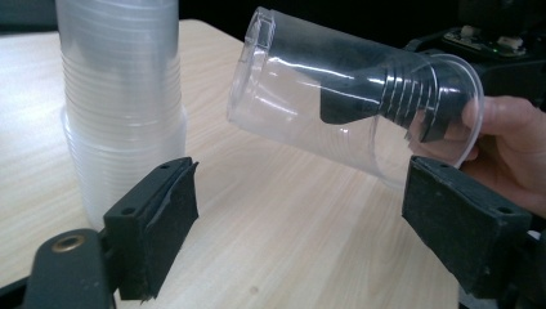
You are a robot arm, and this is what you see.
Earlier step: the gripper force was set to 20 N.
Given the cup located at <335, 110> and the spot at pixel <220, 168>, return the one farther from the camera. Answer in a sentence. Of the cup located at <335, 110> and the spot at pixel <220, 168>, the more distant from the viewpoint is the spot at pixel <220, 168>.
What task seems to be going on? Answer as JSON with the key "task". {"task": "handling and stacking clear plastic cups"}
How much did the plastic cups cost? I can't tell the price of the cups from a photo.
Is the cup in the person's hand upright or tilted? Tilted on its side
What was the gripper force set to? 20 N
